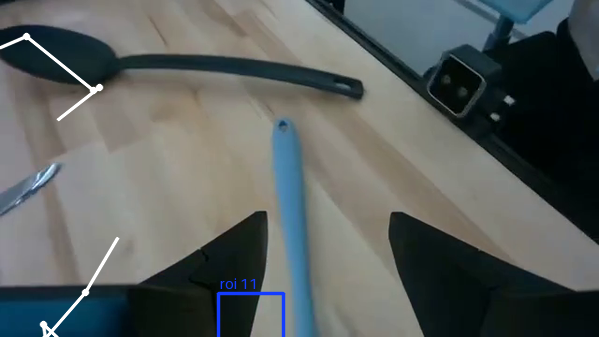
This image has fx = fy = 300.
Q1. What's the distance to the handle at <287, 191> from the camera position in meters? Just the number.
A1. 0.233

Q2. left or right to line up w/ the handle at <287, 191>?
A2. left

